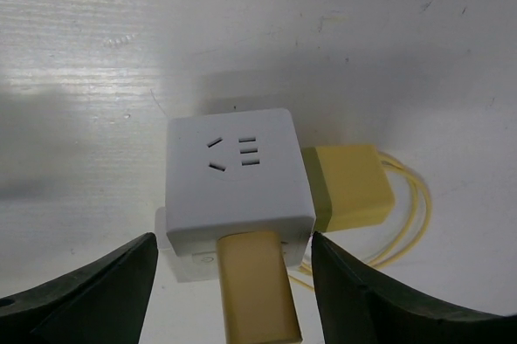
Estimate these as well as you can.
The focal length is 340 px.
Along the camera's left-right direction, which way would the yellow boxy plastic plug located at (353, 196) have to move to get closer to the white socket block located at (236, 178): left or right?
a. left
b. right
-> a. left
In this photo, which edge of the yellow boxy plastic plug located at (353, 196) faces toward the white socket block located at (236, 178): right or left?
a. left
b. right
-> a. left
